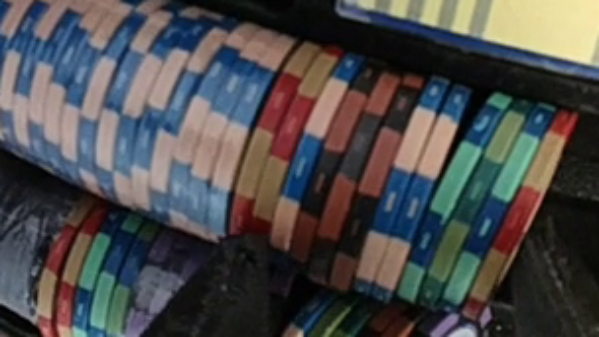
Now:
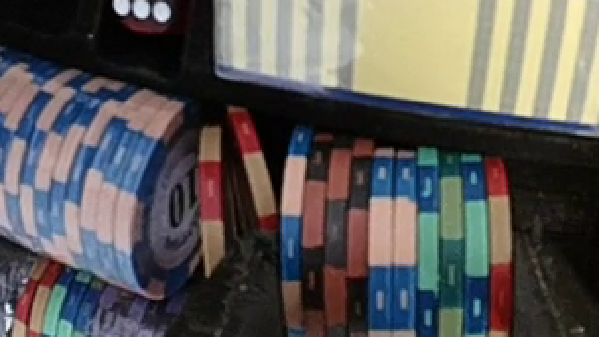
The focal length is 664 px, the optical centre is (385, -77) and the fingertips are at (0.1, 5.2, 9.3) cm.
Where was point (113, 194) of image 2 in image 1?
[221, 125]
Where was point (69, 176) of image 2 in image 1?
[168, 103]
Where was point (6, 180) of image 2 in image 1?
[85, 103]
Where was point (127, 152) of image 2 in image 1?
[240, 81]
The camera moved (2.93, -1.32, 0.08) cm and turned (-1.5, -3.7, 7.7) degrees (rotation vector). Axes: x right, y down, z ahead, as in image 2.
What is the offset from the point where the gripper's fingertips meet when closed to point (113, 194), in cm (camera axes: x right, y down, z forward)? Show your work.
Same point in image 1: (221, 125)
Lens distortion: too large to triangulate
Estimated depth: about 9.4 cm
Right of the camera: about -4.3 cm
Down from the camera: about 4.3 cm
Offset = (right, down, depth) - fingertips = (-4.3, 4.3, 9.4) - (0.1, 5.2, 9.3) = (-4.4, -0.9, 0.1) cm
Between the fingers? maybe
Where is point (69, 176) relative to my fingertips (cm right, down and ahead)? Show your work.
Same point in image 1: (168, 103)
Lens distortion: too large to triangulate
Estimated depth: about 9.6 cm
Right of the camera: about -5.2 cm
Down from the camera: about 4.2 cm
Offset = (right, down, depth) - fingertips = (-5.2, 4.2, 9.6) - (0.1, 5.2, 9.3) = (-5.3, -1.0, 0.3) cm
Between the fingers? no
